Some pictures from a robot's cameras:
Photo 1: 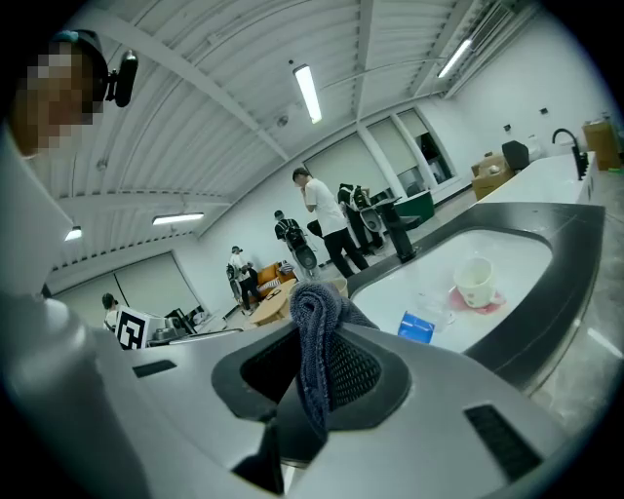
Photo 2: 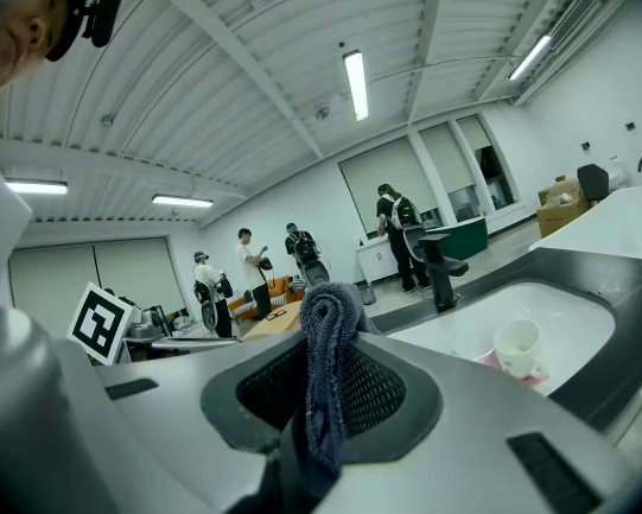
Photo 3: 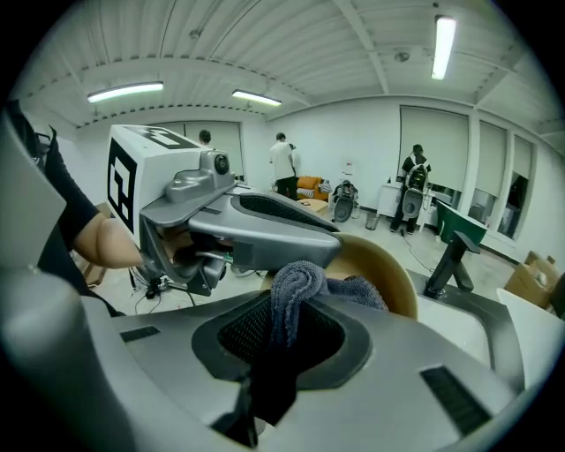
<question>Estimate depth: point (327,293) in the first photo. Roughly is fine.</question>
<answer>9cm.</answer>
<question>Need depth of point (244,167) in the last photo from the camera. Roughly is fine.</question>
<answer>423cm.</answer>
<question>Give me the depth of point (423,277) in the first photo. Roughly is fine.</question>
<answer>35cm.</answer>
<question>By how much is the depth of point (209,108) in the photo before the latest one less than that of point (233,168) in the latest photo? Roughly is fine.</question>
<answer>265cm.</answer>
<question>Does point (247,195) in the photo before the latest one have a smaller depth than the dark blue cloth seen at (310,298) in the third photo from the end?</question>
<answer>Nope.</answer>
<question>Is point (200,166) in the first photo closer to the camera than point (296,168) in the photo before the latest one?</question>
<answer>Yep.</answer>
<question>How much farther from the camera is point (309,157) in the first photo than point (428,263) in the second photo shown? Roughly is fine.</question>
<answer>285cm.</answer>
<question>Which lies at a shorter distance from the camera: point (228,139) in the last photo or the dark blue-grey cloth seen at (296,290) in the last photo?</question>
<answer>The dark blue-grey cloth seen at (296,290) in the last photo.</answer>
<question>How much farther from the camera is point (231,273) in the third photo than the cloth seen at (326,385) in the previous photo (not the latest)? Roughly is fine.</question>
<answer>149cm.</answer>
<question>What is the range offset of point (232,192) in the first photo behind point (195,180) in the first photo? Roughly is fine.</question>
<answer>129cm.</answer>
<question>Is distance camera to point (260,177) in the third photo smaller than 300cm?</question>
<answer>Nope.</answer>
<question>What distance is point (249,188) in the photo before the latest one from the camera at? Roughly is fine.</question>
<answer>373cm.</answer>
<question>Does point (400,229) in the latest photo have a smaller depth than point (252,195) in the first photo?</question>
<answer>Yep.</answer>
